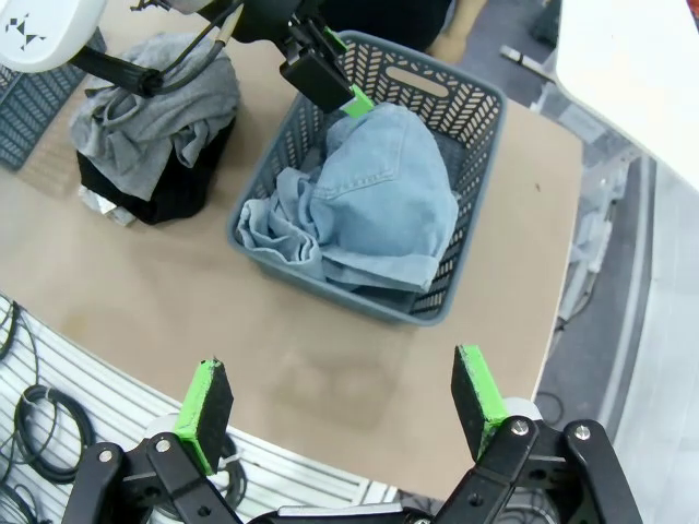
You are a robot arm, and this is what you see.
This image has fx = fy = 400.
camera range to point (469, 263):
502 millimetres
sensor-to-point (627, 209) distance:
1557 millimetres
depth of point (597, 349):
1394 millimetres
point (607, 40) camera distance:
675 millimetres
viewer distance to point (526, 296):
499 millimetres
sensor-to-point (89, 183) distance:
430 millimetres
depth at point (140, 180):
418 millimetres
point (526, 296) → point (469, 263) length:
94 millimetres
